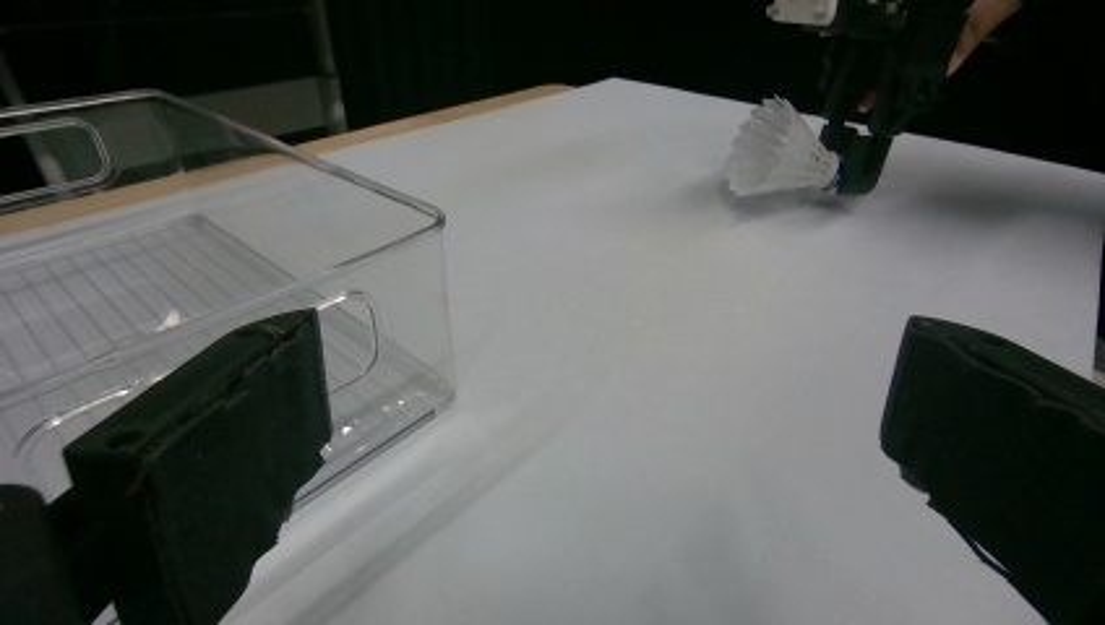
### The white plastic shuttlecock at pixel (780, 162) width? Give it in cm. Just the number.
6

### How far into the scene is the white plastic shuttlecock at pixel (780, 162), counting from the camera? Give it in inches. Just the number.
15

